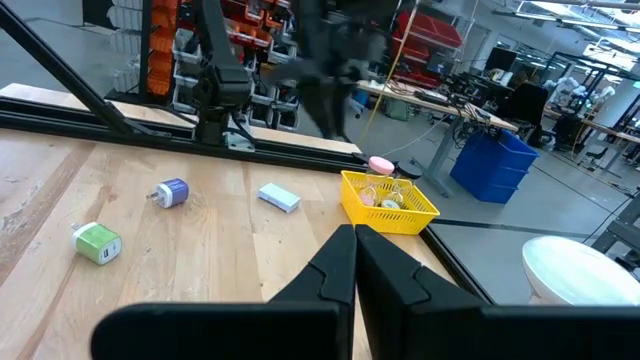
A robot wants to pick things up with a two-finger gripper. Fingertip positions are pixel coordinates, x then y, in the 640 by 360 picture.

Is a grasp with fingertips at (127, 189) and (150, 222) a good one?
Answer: No

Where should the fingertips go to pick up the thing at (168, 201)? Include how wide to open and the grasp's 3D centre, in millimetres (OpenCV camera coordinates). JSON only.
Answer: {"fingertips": [[146, 205], [190, 190]], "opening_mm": 69, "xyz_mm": [-212, 23, 451]}

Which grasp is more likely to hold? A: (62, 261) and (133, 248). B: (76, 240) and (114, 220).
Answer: A

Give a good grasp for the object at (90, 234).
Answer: [[64, 239], [131, 258]]

